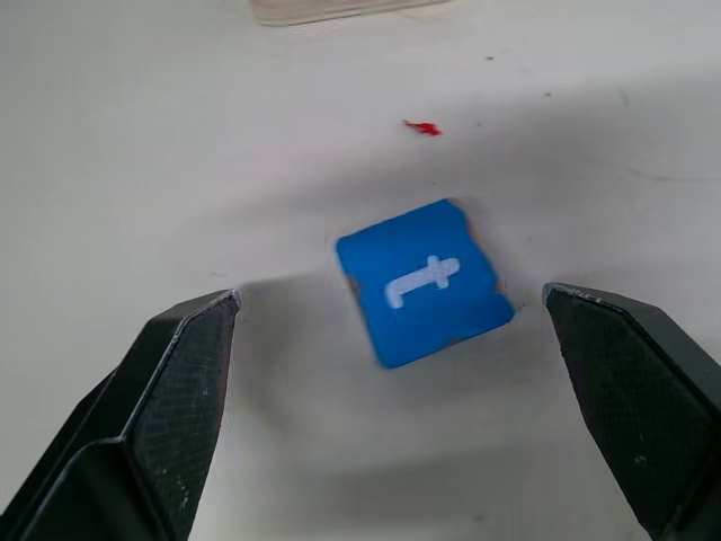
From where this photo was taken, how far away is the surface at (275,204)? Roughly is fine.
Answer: Approx. 4 inches.
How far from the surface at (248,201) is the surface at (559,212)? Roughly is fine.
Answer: Approx. 3 inches.
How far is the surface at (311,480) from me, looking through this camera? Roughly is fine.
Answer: Approx. 4 inches.
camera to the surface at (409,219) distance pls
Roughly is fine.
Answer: Approx. 4 inches.
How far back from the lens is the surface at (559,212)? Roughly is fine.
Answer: Approx. 4 inches.
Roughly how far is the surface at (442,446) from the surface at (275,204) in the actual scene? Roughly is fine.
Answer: Approx. 3 inches.
